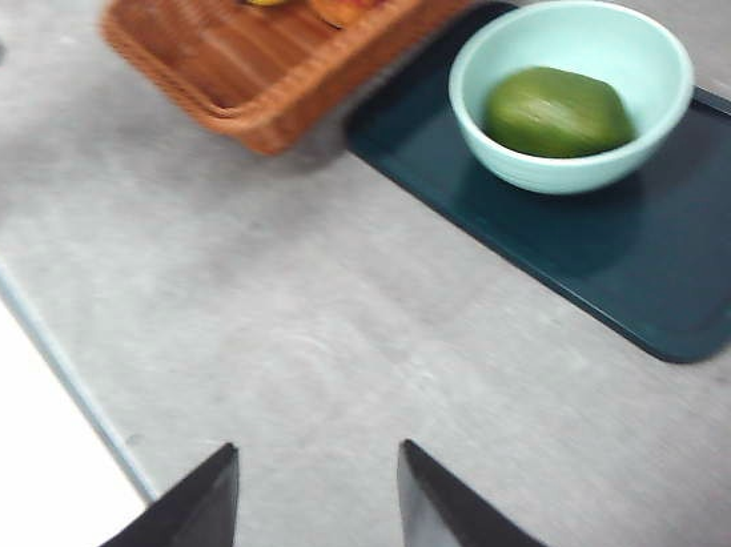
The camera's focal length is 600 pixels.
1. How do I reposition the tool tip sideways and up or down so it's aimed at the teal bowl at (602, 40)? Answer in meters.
right 0.167, up 0.096
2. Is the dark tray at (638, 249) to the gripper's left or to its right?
right
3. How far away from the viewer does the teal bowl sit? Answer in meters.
0.353
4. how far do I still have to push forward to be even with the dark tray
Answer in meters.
0.220
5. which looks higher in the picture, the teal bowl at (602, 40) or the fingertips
the teal bowl at (602, 40)
